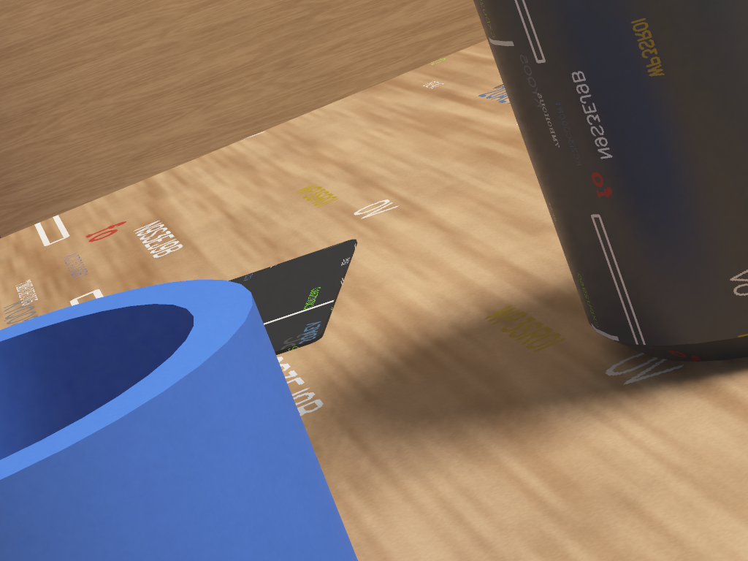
Checking pixel (153, 288) against pixel (490, 315), the one with less depth is pixel (153, 288).
Pixel (678, 243) is at a depth of 34.8 centimetres.
The distance between the lens and pixel (250, 7) is 270.9 centimetres.
Straight-line distance, pixel (490, 315) to pixel (619, 331): 7.2 centimetres.
